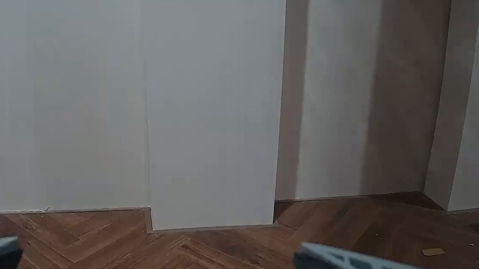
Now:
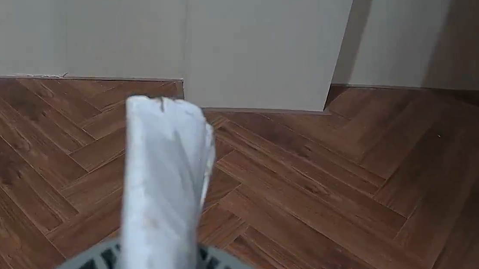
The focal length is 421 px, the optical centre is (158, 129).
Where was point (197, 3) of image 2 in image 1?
[154, 142]
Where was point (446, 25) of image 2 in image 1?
[370, 139]
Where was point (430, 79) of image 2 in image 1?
[366, 187]
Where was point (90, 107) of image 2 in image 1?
[69, 235]
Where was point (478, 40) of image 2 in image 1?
[402, 147]
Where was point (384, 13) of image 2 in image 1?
[313, 135]
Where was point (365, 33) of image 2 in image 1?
[300, 153]
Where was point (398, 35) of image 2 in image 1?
[330, 153]
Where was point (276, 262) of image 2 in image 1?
out of view
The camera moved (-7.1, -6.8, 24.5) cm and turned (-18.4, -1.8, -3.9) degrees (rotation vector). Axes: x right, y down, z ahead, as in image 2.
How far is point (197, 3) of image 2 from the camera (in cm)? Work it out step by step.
In image 1: (154, 142)
Lens distortion: small
Without the rotation = (154, 142) rotated by (18.4, 1.8, 3.9) degrees = (171, 3)
Parallax in x = 171 - 197 = -26 px
Pixels from centre = 171 - 158 = 13 px
Depth = (focal length × move right - pixels from centre × move ahead) / parallax = (421 × (-7.1) - 13 × 24.5) / (-26) = (-2989.1 - 318.5) / (-26) = -3307.6 / (-26) = 127.2 cm
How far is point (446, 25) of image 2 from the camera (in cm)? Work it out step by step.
In image 1: (370, 139)
Lens distortion: too large to triangulate
Estimated depth ≈ 145.3 cm
